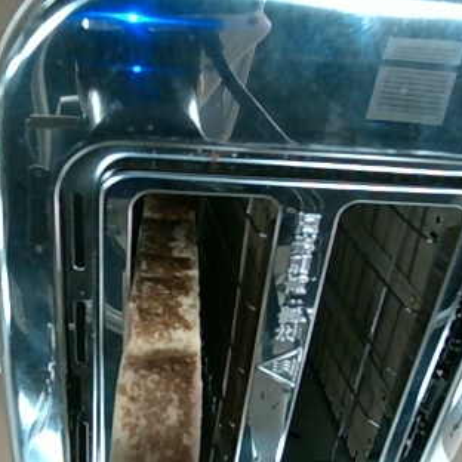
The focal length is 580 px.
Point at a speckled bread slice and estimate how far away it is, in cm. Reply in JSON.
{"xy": [156, 424], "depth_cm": 12.8}
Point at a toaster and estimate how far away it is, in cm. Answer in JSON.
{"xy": [366, 108], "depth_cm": 12.9}
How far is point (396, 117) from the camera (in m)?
0.131
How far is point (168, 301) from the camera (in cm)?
15.3
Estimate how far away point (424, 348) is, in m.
0.176
